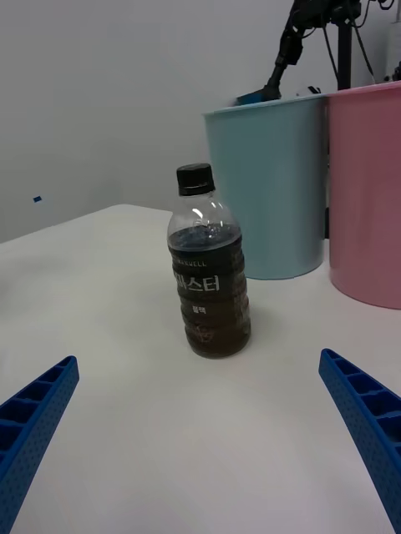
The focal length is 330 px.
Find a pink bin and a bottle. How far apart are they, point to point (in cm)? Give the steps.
Pink bin: pixel (365, 138), depth ≈ 30.2 cm
Bottle: pixel (205, 247), depth ≈ 27.4 cm
Offset in the image plane ≈ 18.3 cm
Depth offset = 30.2 - 27.4 = 2.8 cm
Distance = sqrt(offset in the image plane^2 + depth offset^2) = sqrt(18.3^2 + 2.8^2) = 18.5 cm
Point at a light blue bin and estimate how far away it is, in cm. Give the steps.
Pixel: (275, 171)
Edges: (264, 102), (289, 277)
Size in the image = sqrt((289 - 264)^2 + (277 - 102)^2) = 177 px
Real size ≈ 22.0 cm
Depth = focal length * real size / size in the image = 330 * 22.0 / 177 = 41.0 cm
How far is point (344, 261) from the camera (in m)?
0.38
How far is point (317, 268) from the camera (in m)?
0.47
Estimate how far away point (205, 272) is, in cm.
28.3
